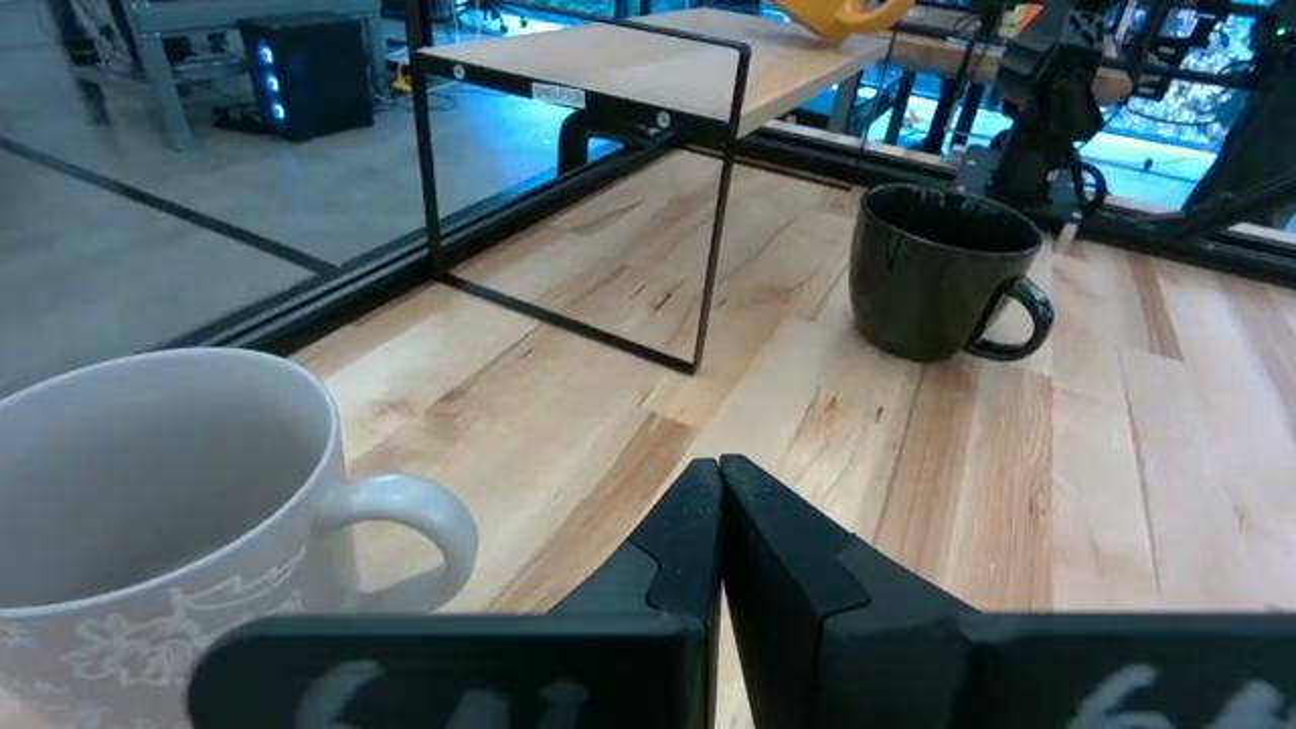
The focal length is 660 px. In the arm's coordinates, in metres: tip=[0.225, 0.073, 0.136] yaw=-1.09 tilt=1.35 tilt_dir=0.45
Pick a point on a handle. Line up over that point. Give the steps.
Handle: at (1019, 286)
Spot straight below the gripper: below the picture
Offset right in the picture ~ 0.216 m
Offset up in the picture ~ 0.271 m
Picture right, in the arm's axes = (cos(yaw), sin(yaw)) = (cos(-1.09), sin(-1.09)) = (0.462, -0.887)
Picture up, in the arm's axes = (-sin(yaw), cos(yaw)) = (0.887, 0.462)
Move = offset right * picture right + offset up * picture up = 0.216 * (0.462, -0.887) + 0.271 * (0.887, 0.462) = (0.340, -0.066) m
New position = tip + move = (0.225, 0.073) + (0.340, -0.066) = (0.565, 0.007) m
Length of the move = sqrt(0.340**2 + (-0.066)**2) = 0.346 m
Lined up before the move (within 0.02 m)? 0.346 >= 0.02, so no
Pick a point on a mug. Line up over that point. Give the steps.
Mug: at (183, 505)
Spot straight below the gripper: below the picture
Offset right in the picture ~ -0.168 m
Offset up in the picture ~ 0.089 m
Picture right, in the arm's axes = (cos(yaw), sin(yaw)) = (cos(-1.09), sin(-1.09)) = (0.462, -0.887)
Picture up, in the arm's axes = (-sin(yaw), cos(yaw)) = (0.887, 0.462)
Move = offset right * picture right + offset up * picture up = -0.168 * (0.462, -0.887) + 0.089 * (0.887, 0.462) = (0.001, 0.190) m
New position = tip + move = (0.225, 0.073) + (0.001, 0.190) = (0.226, 0.263) m
Length of the move = sqrt(0.001**2 + 0.190**2) = 0.190 m
Lined up before the move (within 0.02 m)? 0.190 >= 0.02, so no
